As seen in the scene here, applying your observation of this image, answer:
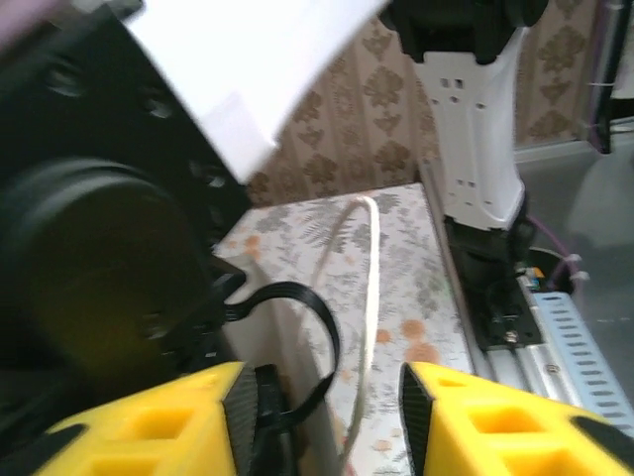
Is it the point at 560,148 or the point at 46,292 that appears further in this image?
the point at 560,148

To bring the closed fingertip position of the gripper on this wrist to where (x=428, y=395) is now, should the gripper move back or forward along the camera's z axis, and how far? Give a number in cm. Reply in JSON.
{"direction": "back", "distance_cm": 1.8}

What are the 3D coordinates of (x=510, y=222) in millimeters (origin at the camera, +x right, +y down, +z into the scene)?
(190, -16, 383)

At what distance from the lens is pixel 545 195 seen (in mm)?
602

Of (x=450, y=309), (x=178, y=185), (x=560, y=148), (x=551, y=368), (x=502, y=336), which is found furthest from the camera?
(x=560, y=148)

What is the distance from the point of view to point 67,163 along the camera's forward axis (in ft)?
0.24

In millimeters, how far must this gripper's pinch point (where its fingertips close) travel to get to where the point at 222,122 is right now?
72

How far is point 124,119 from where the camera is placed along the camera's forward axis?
8.1 centimetres

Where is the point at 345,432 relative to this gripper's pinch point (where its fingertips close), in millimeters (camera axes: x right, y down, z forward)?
(24, 171, 313)

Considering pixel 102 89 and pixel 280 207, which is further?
pixel 280 207

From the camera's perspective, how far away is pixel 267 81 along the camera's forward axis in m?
0.12

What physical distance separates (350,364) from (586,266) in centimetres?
32.8

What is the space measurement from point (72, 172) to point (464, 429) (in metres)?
0.08

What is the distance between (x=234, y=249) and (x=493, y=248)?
0.43 meters

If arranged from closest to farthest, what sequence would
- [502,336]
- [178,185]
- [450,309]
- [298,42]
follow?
[178,185] < [298,42] < [502,336] < [450,309]

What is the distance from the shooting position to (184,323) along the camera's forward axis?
0.320ft

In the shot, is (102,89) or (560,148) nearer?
(102,89)

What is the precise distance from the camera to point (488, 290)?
0.47 meters

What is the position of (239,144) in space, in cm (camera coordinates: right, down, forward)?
(-2.3, -2.7, 11.0)

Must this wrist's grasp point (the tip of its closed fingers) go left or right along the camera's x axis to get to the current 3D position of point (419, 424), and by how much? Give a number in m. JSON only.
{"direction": "right", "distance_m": 0.020}

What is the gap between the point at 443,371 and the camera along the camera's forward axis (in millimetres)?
83

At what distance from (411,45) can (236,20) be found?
18.7cm

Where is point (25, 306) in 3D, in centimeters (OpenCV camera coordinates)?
(-5.1, 1.2, 6.6)

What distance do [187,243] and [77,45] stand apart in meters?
0.04

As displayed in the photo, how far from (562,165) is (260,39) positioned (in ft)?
2.25

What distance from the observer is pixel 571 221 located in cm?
55.0

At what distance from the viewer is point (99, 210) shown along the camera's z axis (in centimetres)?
7.0
